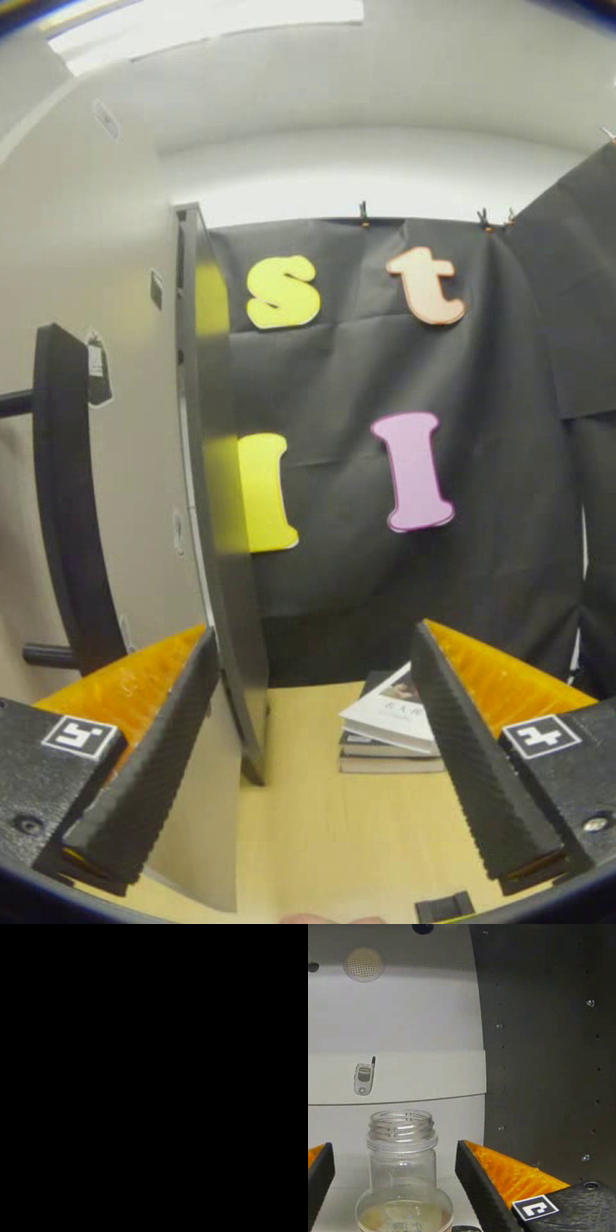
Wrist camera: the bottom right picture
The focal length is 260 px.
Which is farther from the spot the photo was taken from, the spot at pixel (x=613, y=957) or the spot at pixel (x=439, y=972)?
spot at pixel (x=439, y=972)
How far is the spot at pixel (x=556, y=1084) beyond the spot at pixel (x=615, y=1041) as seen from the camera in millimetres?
72
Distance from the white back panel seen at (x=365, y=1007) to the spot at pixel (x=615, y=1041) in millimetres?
284
